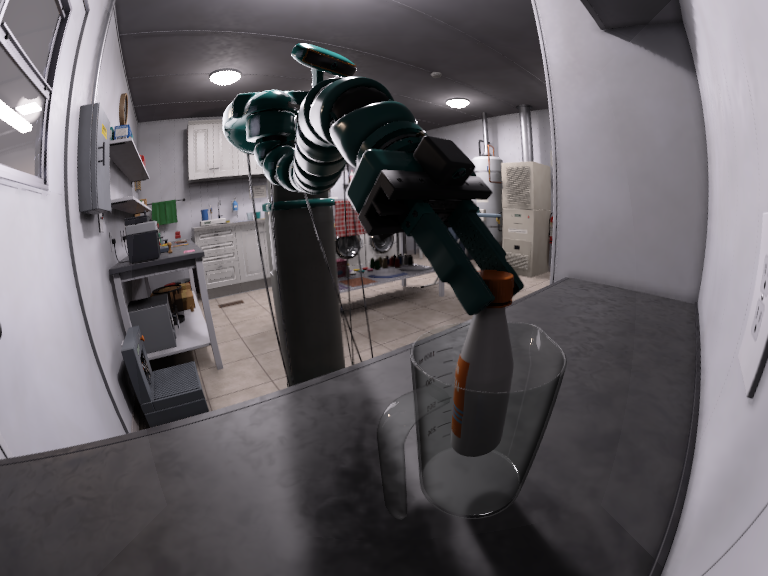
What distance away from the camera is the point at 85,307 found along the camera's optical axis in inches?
35.75

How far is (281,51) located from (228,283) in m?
2.709

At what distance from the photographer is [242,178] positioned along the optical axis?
13.244 ft

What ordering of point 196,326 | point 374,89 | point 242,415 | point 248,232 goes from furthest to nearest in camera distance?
point 248,232 > point 196,326 > point 242,415 > point 374,89

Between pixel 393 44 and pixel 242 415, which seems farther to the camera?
pixel 393 44

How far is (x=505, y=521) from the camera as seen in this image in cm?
21.2

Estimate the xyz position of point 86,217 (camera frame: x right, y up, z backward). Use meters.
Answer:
(-1.415, 0.335, -1.036)

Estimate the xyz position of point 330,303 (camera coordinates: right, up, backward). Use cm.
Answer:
(-21.7, -6.3, -129.1)

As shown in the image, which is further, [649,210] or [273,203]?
[273,203]

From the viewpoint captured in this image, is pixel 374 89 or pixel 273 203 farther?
pixel 273 203

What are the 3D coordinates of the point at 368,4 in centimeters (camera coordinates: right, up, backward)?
(-10.5, 191.9, -157.6)

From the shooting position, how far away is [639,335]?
523mm

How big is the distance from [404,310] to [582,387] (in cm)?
262.3

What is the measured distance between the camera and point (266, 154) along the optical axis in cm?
81.2

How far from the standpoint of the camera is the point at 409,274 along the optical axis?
3131mm

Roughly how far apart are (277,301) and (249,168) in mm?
515

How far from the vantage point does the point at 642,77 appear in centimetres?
61.7

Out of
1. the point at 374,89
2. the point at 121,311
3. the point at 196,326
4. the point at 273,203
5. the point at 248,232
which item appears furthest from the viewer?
the point at 248,232

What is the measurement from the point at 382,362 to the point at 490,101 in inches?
174.31

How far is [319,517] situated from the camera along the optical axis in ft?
0.753

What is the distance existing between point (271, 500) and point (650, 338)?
2.349 ft

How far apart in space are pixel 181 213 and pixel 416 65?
3397 millimetres

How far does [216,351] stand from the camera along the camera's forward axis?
1902mm
